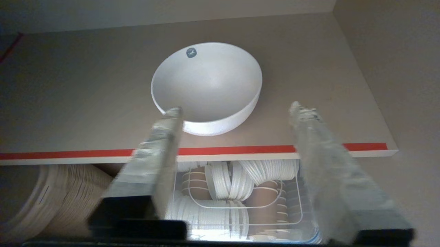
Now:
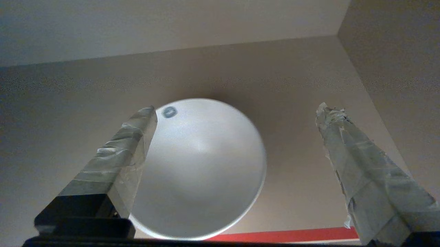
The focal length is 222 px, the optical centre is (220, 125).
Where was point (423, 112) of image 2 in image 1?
[388, 55]
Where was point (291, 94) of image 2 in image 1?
[289, 57]
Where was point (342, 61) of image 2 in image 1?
[335, 31]
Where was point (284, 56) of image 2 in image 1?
[286, 29]
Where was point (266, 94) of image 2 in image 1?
[269, 56]
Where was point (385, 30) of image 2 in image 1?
out of view
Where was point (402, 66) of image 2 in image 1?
[375, 24]
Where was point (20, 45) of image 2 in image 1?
[67, 14]
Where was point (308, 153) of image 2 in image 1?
[300, 98]
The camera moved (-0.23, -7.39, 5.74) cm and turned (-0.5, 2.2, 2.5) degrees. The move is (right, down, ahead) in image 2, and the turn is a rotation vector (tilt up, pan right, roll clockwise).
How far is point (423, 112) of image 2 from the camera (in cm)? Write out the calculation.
Match in image 1: (388, 55)
Lens distortion: too large to triangulate
Estimated depth ≈ 18.2 cm
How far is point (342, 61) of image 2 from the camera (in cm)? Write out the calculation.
Match in image 1: (335, 31)
Lens distortion: small
Corrected for the turn = (335, 31) rotated by (0.5, -2.2, -2.5) degrees = (321, 26)
Parallax in y = 26 - 61 = -35 px
Pixels from centre = 26 - 125 = -99 px
Depth = (focal length * move down - pixels from centre * move ahead) / parallax = (222 * (-7.39) - (-99) * 5.74) / (-35) = (-1640.58 - (-568.26)) / (-35) = -1072.32 / (-35) = 30.6 cm
